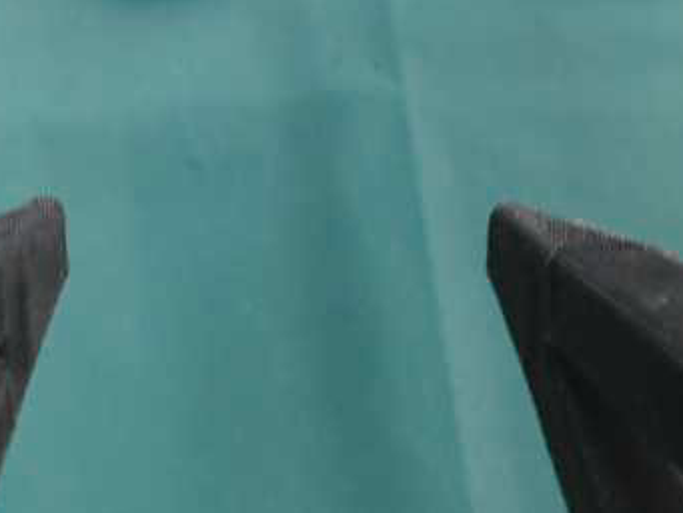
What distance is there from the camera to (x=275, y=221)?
357mm

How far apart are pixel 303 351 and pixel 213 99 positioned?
8.7 centimetres

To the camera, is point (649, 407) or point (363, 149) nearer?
point (649, 407)

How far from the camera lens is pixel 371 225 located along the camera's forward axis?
358 millimetres

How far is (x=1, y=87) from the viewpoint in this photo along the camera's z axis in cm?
37.7

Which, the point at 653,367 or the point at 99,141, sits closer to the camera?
the point at 653,367

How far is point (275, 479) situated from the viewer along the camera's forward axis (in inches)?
12.58

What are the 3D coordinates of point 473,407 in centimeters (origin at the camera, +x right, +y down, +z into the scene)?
(3.3, 3.8, 33.2)

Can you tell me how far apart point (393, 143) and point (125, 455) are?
0.120 m

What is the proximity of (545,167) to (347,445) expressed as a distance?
103mm

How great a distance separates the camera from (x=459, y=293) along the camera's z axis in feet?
1.142

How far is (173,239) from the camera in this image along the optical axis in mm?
353

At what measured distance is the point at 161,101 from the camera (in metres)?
0.377

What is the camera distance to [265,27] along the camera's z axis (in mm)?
393

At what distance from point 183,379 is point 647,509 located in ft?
0.702

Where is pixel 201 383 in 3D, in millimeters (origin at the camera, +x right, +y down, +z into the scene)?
(-36, 33, 332)

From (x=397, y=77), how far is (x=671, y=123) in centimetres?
8.1

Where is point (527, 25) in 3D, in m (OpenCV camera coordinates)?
(0.058, -0.072, 0.397)

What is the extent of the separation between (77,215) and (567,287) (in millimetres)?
244

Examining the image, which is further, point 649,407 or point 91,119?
point 91,119

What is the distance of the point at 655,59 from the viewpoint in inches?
15.40

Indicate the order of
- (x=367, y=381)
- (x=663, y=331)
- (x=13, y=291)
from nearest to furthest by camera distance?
(x=663, y=331), (x=13, y=291), (x=367, y=381)

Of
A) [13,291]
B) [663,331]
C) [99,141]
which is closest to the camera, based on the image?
[663,331]
